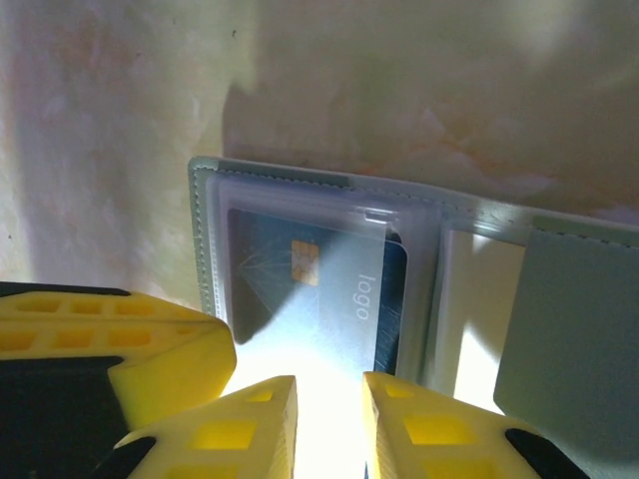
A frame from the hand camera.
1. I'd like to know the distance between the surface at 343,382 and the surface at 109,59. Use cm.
15.0cm
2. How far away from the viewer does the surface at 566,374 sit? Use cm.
7.4cm
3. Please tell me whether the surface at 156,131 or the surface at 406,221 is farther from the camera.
the surface at 156,131
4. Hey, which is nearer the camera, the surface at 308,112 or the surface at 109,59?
the surface at 308,112
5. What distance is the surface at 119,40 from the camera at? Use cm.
14.5cm
